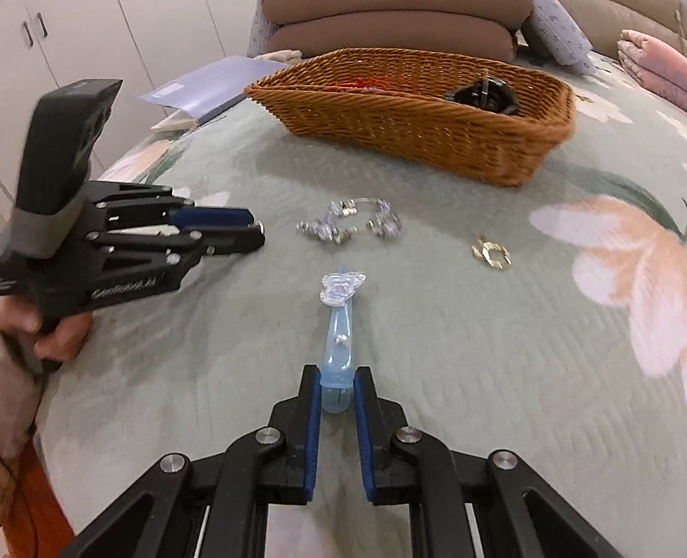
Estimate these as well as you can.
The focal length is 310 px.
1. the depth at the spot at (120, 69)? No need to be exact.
31 inches.
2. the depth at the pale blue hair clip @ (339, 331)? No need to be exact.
5 inches.
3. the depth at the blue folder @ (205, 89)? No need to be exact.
18 inches.
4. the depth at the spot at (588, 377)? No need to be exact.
4 inches.
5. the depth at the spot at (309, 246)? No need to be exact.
7 inches.
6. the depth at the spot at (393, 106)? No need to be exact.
7 inches.
